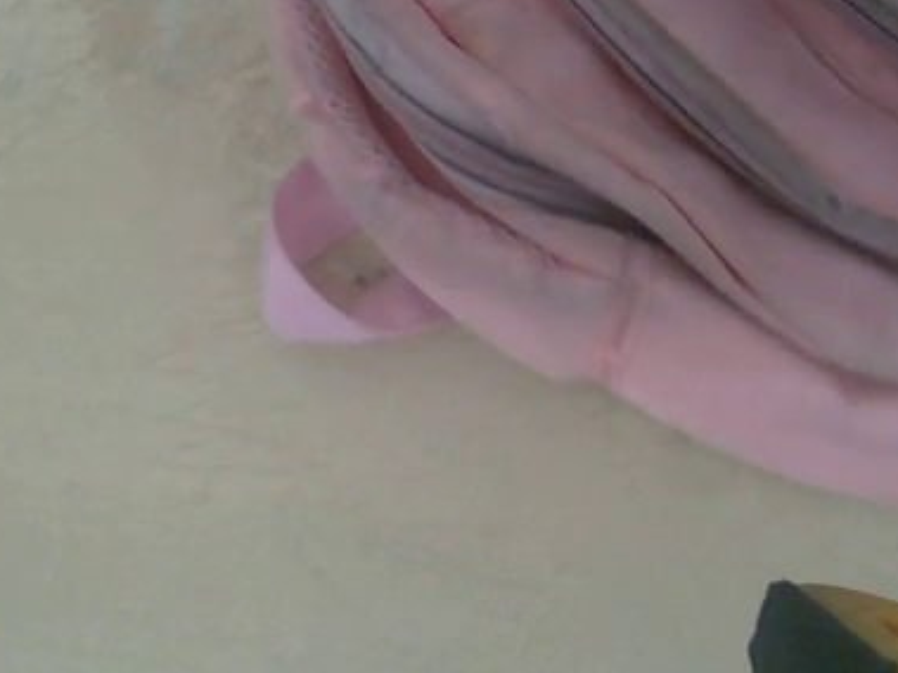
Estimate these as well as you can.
Q: Where do I need to move, side to side and up and down, to be pointing at the grey zipper seams at pixel x=655, y=39?
A: right: 6.2 centimetres and up: 3.3 centimetres
Q: Tell me how much farther the gripper must advance to line up with the grey zipper seams at pixel x=655, y=39.
A: 12.6 centimetres
